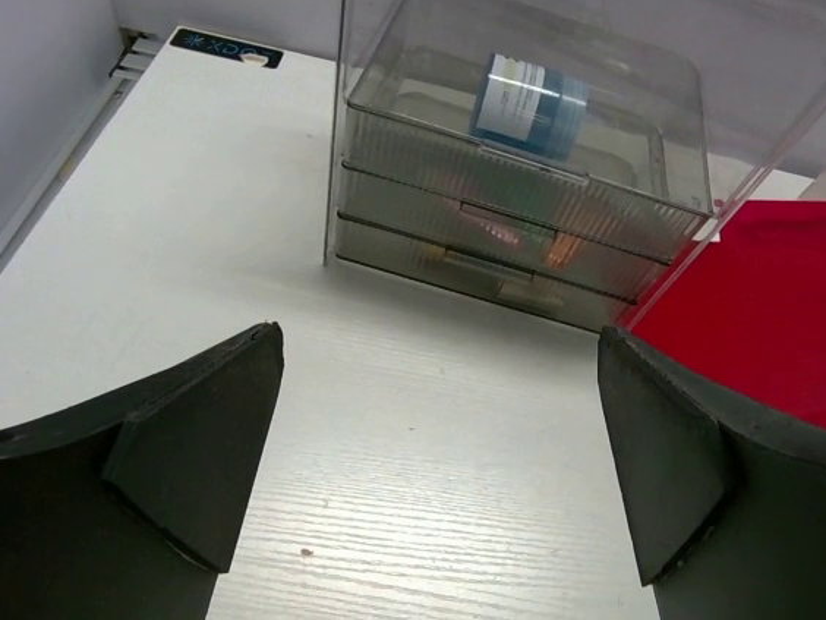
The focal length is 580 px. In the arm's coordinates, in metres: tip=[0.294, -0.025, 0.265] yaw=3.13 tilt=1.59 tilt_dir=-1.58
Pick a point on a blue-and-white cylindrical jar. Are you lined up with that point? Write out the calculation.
Blue-and-white cylindrical jar: pixel (527, 103)
Where the gripper would land if lowered straight down: (343, 570)
Offset right in the picture: about 0.071 m
Offset up in the picture: about 0.249 m
Picture right, in the arm's axes = (cos(yaw), sin(yaw)) = (cos(3.13), sin(3.13)) = (-1.000, 0.012)
Picture up, in the arm's axes = (-sin(yaw), cos(yaw)) = (-0.012, -1.000)
Move = offset right * picture right + offset up * picture up = 0.071 * (-1.000, 0.012) + 0.249 * (-0.012, -1.000) = (-0.074, -0.248) m
Target = tip + move = (0.294, -0.025) + (-0.074, -0.248) = (0.220, -0.273) m
Distance to move = sqrt((-0.074)^2 + (-0.248)^2) = 0.259 m
Lined up (within 0.02 m)? 0.259 >= 0.02, so no
